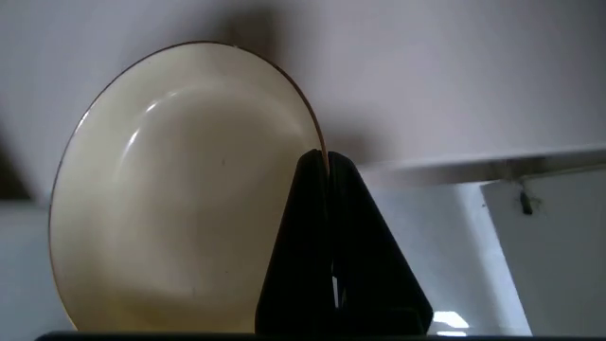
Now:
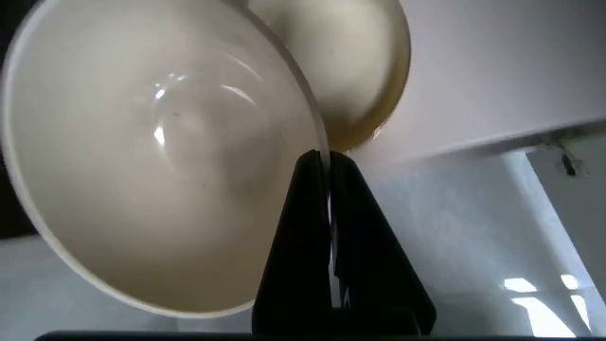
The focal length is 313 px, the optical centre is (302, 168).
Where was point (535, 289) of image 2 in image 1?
[469, 325]
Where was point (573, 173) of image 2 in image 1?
[530, 212]
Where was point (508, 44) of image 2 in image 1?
[507, 48]
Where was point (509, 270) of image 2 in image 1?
[451, 305]
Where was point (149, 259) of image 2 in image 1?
out of view
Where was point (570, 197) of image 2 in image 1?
[522, 237]
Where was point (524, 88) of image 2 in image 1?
[517, 104]
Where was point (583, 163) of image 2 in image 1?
[542, 203]
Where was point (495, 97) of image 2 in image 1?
[485, 108]
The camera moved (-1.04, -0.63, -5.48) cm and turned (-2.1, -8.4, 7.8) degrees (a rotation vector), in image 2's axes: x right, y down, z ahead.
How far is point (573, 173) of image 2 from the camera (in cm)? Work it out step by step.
Same point in image 1: (530, 212)
Lens distortion: small
With the camera's turn undone = (530, 212) rotated by (2.1, 8.4, -7.8) degrees = (612, 167)
Parallax in x = 612 − 573 = 39 px
Pixels from centre = 612 − 302 = 310 px
Depth = (focal length × move right − pixels from centre × move ahead) ÷ parallax = (313 × (-1.04) − 310 × (-5.48)) ÷ 39 = (-325.52 − (-1698.8)) ÷ 39 = 1373.28 ÷ 39 = 35.2 cm
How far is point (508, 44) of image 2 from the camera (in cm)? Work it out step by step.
Same point in image 1: (507, 48)
Lens distortion: small
With the camera's turn undone = (507, 48) rotated by (2.1, 8.4, -7.8) degrees = (562, -14)
Parallax in y = -14 − 44 = -58 px
Pixels from centre = -14 − 168 = -182 px
Depth = (focal length × move down − pixels from centre × move ahead) ÷ parallax = (313 × (-0.63) − (-182) × (-5.48)) ÷ (-58) = (-197.19 − 997.36) ÷ (-58) = -1194.55 ÷ (-58) = 20.6 cm
